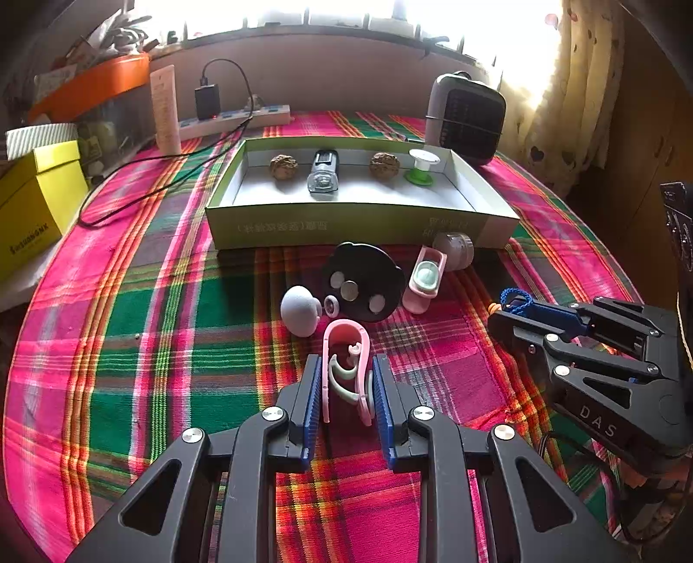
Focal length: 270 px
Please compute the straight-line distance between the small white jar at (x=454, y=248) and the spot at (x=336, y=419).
They're about 12.8 cm apart.

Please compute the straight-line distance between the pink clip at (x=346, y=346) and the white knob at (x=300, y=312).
They're about 2.9 cm apart.

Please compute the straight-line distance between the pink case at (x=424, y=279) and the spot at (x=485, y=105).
They're about 31.6 cm apart.

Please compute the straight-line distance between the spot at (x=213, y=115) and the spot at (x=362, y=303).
They're about 46.1 cm apart.

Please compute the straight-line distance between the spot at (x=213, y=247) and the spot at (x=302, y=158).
They're about 15.1 cm apart.

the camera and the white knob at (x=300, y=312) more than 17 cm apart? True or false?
False.

